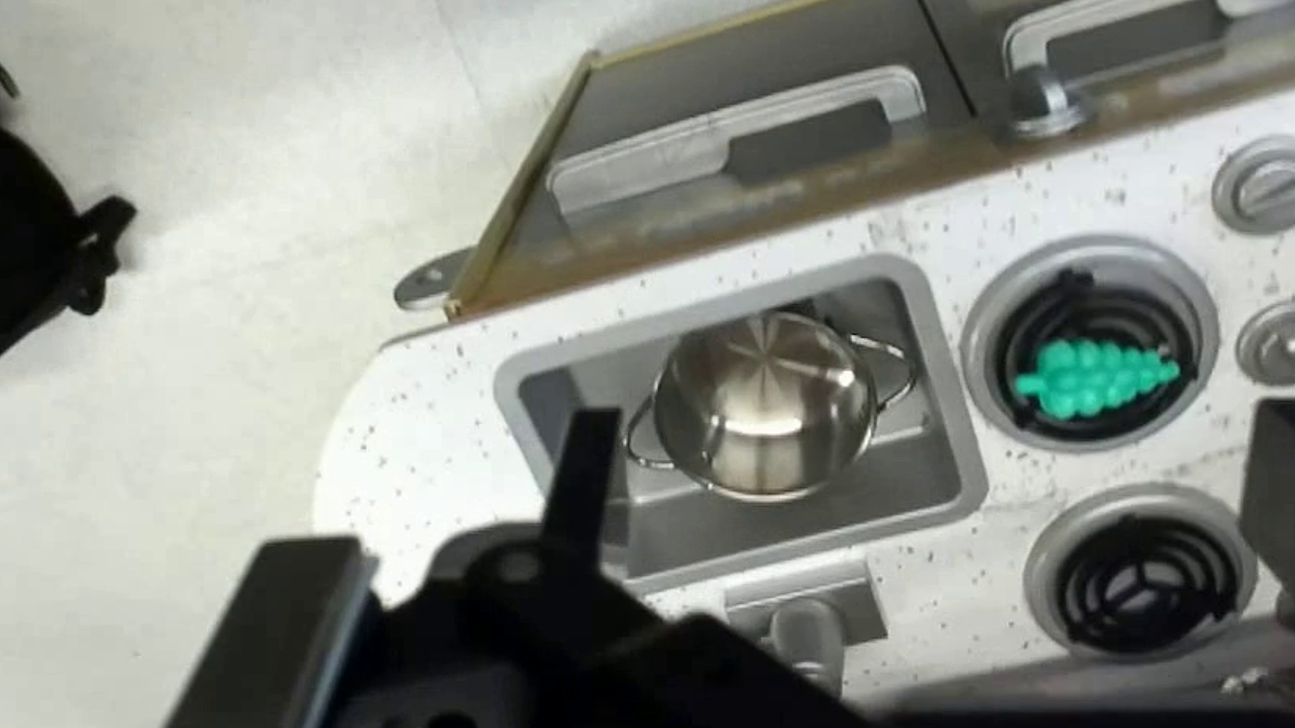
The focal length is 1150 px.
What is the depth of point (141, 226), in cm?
131.4
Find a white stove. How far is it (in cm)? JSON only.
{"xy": [977, 595], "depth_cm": 72.8}
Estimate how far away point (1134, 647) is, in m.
0.721
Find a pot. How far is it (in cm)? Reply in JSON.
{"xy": [766, 406], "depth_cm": 68.4}
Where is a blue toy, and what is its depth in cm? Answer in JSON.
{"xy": [1096, 379], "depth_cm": 60.5}
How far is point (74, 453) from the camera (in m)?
1.480
